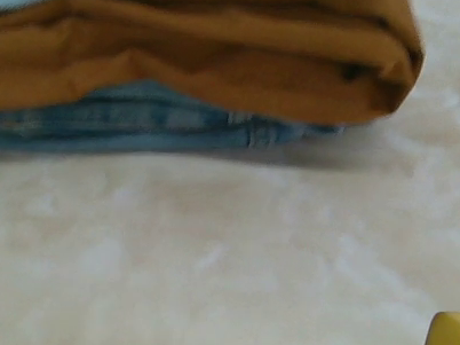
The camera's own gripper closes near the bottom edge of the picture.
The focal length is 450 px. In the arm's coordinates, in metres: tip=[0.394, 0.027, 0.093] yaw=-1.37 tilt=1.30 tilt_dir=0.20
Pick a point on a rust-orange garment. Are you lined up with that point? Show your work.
Rust-orange garment: pixel (127, 49)
Where the gripper would land if it went straight down: below the picture
Error right in the picture ≈ -0.036 m
Error up in the picture ≈ 0.146 m
Picture right, in the arm's axes = (cos(yaw), sin(yaw)) = (cos(-1.37), sin(-1.37)) = (0.199, -0.980)
Picture up, in the arm's axes = (-sin(yaw), cos(yaw)) = (0.980, 0.199)
Move = error right × picture right + error up × picture up = -0.036 × (0.199, -0.980) + 0.146 × (0.980, 0.199) = (0.136, 0.064) m
Target = tip + move = (0.394, 0.027) + (0.136, 0.064) = (0.530, 0.091) m
Length of the move = √(0.136² + 0.064²) = 0.150 m
Lined up (within 0.02 m)? 0.150 ≥ 0.02, so no
